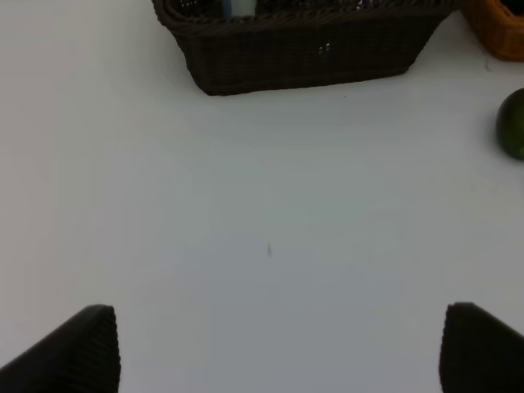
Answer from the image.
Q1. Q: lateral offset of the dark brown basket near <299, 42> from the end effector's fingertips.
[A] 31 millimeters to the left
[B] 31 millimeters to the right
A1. B

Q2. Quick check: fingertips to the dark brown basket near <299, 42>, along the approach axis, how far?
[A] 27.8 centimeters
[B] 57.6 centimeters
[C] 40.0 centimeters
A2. C

